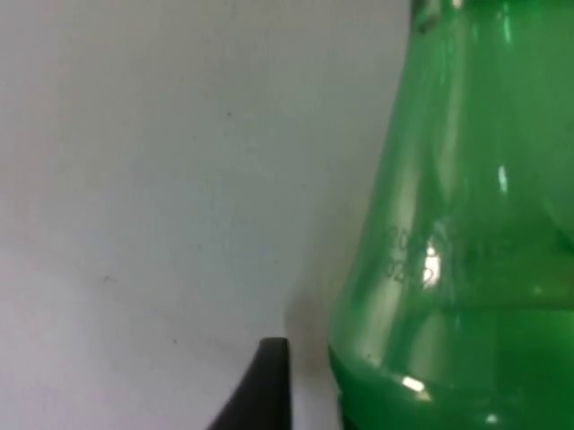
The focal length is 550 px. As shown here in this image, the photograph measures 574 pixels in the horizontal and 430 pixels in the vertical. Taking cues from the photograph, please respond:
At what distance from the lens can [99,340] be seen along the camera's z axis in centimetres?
12.6

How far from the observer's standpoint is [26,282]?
0.404ft

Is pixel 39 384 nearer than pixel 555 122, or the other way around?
pixel 555 122

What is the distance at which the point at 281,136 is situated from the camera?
0.381ft

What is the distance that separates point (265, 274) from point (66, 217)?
1.76 inches

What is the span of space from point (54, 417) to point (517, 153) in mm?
119

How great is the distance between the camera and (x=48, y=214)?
12.0 cm

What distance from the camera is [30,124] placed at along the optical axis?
0.378 feet

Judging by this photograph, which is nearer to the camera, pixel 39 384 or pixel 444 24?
pixel 444 24

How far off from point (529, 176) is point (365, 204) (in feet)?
0.11

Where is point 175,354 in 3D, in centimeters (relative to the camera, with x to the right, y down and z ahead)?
(-2.7, 3.0, 12.7)

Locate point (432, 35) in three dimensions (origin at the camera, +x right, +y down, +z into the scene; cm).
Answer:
(2.8, -3.7, 10.8)

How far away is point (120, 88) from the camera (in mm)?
114

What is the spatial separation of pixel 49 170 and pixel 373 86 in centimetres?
7.0

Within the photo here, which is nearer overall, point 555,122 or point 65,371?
point 555,122

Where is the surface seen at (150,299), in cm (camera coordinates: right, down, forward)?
(-3.2, 1.7, 12.4)

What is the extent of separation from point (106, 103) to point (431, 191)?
0.228 ft

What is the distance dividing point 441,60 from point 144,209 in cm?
6.8

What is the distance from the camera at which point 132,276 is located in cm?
12.3

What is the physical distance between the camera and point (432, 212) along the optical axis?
114mm

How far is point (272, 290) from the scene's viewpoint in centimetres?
12.4
